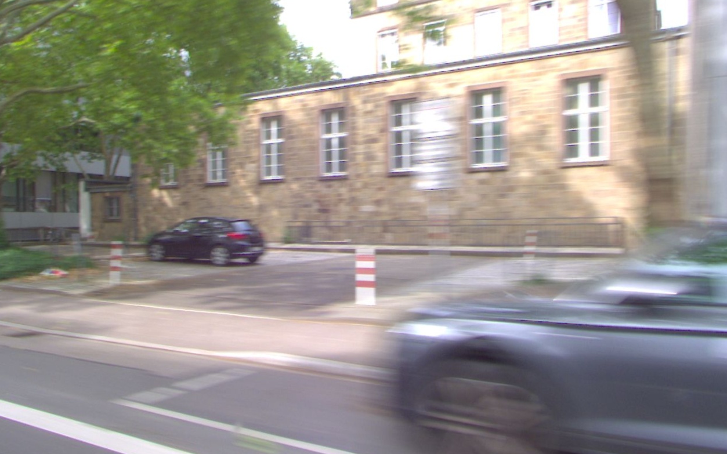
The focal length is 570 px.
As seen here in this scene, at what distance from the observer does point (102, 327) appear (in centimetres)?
894

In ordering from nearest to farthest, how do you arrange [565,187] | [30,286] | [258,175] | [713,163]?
1. [713,163]
2. [30,286]
3. [565,187]
4. [258,175]

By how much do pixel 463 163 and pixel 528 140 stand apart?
2668 millimetres

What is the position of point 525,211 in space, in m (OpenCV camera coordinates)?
(6.25, -0.57, 22.73)

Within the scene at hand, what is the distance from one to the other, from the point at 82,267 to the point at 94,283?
2.49 m

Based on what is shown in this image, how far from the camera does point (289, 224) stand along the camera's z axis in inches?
1092

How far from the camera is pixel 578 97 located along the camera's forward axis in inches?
869

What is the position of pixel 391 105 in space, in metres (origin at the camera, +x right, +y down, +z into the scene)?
(1.21, -5.21, 25.42)

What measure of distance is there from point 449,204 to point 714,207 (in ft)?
44.2

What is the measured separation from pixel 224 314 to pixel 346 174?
17.4 metres

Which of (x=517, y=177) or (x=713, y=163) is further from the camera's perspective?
(x=517, y=177)

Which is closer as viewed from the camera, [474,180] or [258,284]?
[258,284]

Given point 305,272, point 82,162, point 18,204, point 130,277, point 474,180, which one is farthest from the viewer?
point 18,204

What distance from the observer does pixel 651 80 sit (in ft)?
25.1

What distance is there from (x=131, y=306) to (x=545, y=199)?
16.6 m

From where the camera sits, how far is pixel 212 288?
41.2 feet

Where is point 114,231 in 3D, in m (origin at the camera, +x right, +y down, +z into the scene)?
(-15.24, 0.25, 33.76)

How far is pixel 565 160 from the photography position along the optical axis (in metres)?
22.2

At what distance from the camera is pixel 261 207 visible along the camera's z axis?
93.5ft

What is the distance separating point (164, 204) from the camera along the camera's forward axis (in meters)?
31.8

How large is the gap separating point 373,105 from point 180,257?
38.3ft

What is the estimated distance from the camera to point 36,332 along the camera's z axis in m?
8.81
